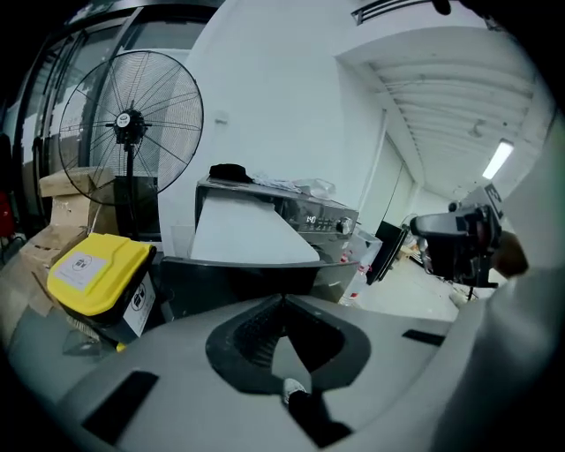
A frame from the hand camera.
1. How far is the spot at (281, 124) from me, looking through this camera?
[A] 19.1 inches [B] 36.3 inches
[B] 36.3 inches
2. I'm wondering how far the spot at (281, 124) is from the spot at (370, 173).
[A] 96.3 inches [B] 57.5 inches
[B] 57.5 inches
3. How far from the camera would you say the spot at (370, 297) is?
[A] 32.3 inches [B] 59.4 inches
[B] 59.4 inches
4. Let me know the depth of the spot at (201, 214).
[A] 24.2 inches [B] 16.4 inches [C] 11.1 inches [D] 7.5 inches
[D] 7.5 inches
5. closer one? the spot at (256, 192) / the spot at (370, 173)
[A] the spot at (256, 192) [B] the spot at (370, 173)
[A] the spot at (256, 192)
